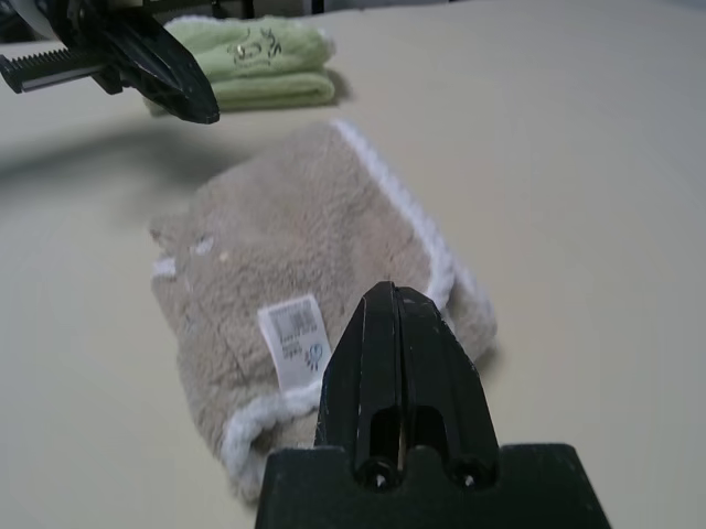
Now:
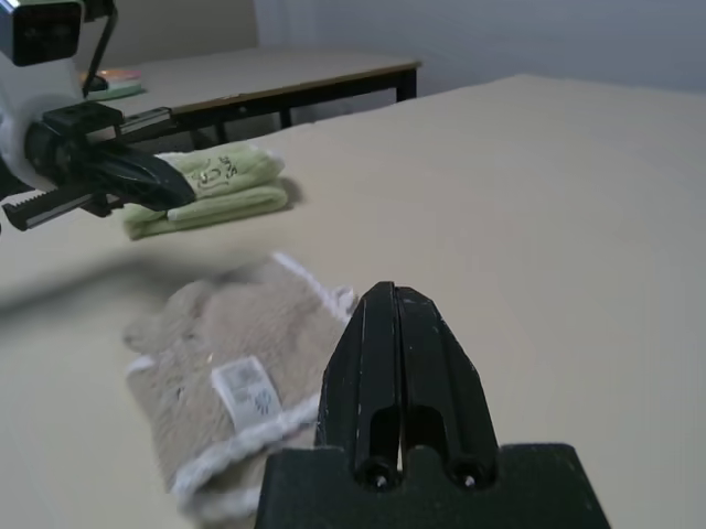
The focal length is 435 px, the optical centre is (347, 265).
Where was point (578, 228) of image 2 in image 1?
[664, 179]
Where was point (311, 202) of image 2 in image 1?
[359, 100]
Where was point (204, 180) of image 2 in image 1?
[241, 55]
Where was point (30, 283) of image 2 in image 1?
[34, 146]
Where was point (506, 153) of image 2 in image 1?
[582, 80]
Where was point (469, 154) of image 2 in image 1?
[540, 75]
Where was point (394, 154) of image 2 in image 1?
[454, 61]
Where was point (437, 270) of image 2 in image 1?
[505, 201]
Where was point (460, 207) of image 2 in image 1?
[530, 134]
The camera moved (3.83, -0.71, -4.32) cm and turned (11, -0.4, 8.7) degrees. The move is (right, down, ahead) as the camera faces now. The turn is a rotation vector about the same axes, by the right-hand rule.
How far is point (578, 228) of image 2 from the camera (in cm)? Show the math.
In image 1: (664, 179)
Lens distortion: small
With the camera's turn undone = (664, 179) rotated by (-11, 0.4, -8.7) degrees = (649, 217)
Disparity in x = 649 − 578 = 71 px
Pixels from centre = 649 − 347 = 302 px
Depth = (focal length × move right − pixels from centre × move ahead) / disparity = (435 × 3.83 − 302 × (-4.32)) / 71 = (1666.05 − (-1304.64)) / 71 = 2970.69 / 71 = 41.8 cm
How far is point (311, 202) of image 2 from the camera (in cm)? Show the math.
In image 1: (359, 100)
Lens distortion: small
With the camera's turn undone = (359, 100) rotated by (-11, 0.4, -8.7) degrees = (344, 190)
Disparity in x = 344 − 311 = 33 px
Pixels from centre = 344 − 347 = -3 px
Depth = (focal length × move right − pixels from centre × move ahead) / disparity = (435 × 3.83 − (-3) × (-4.32)) / 33 = (1666.05 − 12.96) / 33 = 1653.09 / 33 = 50.1 cm
